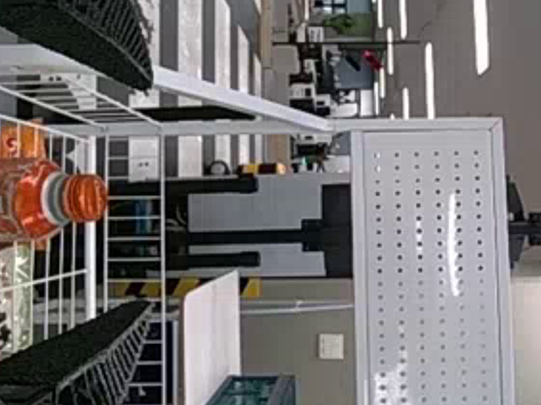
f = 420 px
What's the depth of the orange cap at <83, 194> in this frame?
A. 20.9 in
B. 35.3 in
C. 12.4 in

C

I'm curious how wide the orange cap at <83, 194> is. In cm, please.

3.1 cm

